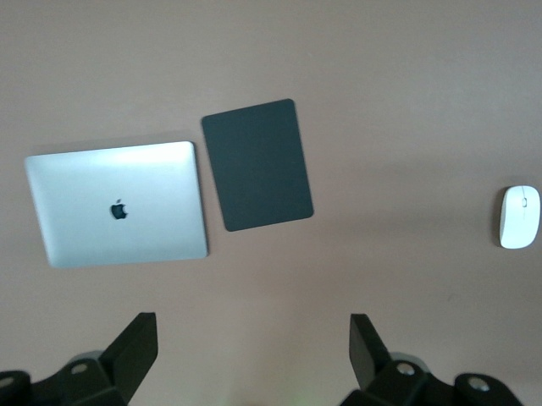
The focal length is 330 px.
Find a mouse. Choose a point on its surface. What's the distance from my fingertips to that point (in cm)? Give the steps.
Where the fingertips would meet: at (253, 330), depth ≈ 16.4 cm
Mouse: at (518, 216), depth ≈ 55.7 cm
Forward = object depth - fingertip depth = 55.7 - 16.4 = 39.3 cm
Right of the fingertips ≈ 43.0 cm
Down from the fingertips ≈ -4.5 cm
Total distance = sqrt(forward^2 + right^2 + down^2) = sqrt(39.3^2 + 43.0^2 + (-4.5)^2) = 58.4 cm
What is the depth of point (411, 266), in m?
0.606
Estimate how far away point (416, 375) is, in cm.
10.2
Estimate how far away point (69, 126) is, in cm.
57.0
